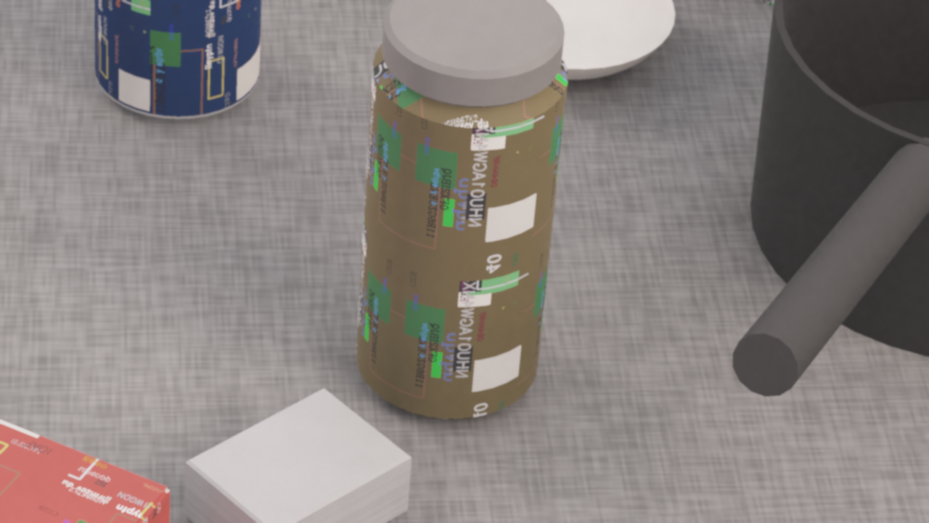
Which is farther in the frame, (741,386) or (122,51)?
(122,51)

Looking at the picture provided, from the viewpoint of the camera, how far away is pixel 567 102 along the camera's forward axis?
51.97 inches

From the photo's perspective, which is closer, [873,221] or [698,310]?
[873,221]

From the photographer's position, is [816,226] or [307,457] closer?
[307,457]

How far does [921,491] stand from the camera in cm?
115.0

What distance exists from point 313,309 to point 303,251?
0.112ft

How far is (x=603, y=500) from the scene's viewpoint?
113.6 centimetres

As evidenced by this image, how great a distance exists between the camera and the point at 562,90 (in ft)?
3.589

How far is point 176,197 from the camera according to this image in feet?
4.115

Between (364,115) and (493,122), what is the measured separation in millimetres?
233

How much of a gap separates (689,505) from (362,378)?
0.426 ft

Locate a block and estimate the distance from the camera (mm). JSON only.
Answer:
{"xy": [300, 471], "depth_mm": 1098}

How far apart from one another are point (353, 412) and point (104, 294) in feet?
0.433

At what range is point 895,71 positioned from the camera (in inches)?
51.94

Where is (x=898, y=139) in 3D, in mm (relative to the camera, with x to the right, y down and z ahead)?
(154, -43, 1156)

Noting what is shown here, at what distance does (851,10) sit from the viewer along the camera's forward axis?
128.9 centimetres

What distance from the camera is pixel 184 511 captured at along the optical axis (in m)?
1.113

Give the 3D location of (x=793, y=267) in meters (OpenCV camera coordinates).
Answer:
(0.124, 0.002, 1.229)
